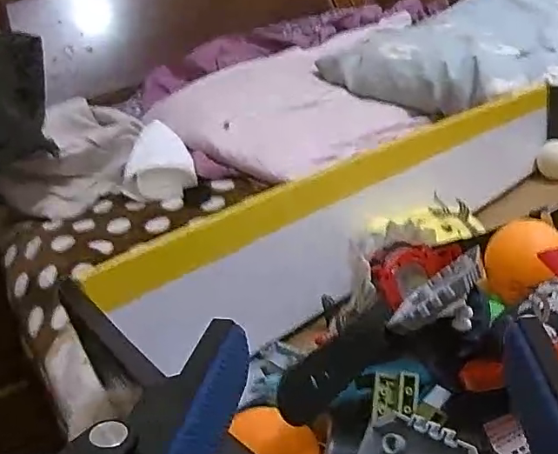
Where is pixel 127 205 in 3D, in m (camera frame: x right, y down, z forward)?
(-0.173, -0.022, 0.593)

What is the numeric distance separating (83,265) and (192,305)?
24.5 cm

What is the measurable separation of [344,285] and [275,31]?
720 mm

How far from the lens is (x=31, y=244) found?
54.5cm

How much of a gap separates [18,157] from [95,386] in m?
0.322

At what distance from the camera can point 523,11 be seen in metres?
0.774

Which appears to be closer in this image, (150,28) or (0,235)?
(0,235)

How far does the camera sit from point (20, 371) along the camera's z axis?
58.2cm

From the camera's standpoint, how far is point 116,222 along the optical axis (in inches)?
22.06

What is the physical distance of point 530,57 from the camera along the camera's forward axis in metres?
0.641

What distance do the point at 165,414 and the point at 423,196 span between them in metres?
0.332

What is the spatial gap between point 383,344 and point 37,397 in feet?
1.819

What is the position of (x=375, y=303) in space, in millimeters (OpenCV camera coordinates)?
(37, 30, 203)

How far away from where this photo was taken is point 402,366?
0.207 metres

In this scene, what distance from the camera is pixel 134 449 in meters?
0.079

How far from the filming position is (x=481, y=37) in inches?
29.12

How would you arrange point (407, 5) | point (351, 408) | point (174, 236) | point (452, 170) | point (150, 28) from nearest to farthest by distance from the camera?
1. point (351, 408)
2. point (174, 236)
3. point (452, 170)
4. point (150, 28)
5. point (407, 5)

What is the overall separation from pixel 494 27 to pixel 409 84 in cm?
21.8

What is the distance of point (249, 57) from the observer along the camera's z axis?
899mm

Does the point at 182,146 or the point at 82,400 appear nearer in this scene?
the point at 82,400

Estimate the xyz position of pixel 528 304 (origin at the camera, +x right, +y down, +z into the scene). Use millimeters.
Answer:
(85, 28, 168)

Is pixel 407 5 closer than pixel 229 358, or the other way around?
pixel 229 358

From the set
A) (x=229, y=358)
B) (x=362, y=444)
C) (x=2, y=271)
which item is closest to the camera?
(x=229, y=358)
